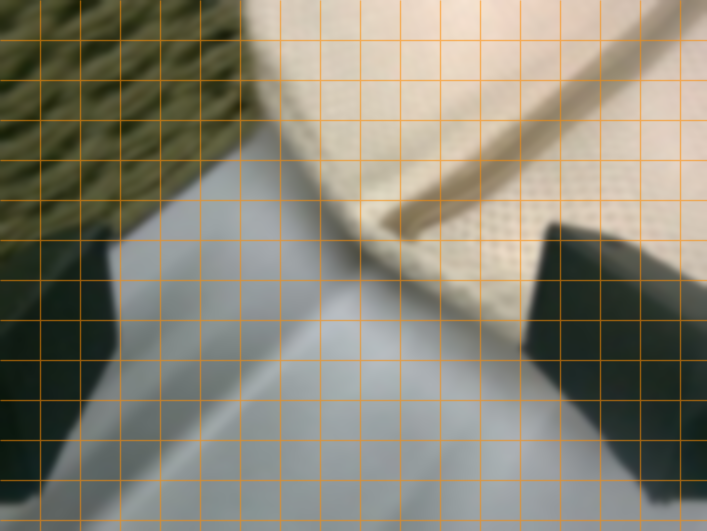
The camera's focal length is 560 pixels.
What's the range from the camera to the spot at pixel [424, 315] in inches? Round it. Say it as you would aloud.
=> Five inches
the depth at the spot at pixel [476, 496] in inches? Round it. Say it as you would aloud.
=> Five inches
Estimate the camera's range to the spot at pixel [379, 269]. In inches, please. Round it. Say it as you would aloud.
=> Six inches
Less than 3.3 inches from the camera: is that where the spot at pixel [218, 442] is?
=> No
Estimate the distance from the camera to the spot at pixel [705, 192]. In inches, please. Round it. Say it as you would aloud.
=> Six inches
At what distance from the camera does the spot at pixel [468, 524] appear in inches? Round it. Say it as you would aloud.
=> Four inches
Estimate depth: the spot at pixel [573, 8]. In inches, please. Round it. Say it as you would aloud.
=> Eight inches
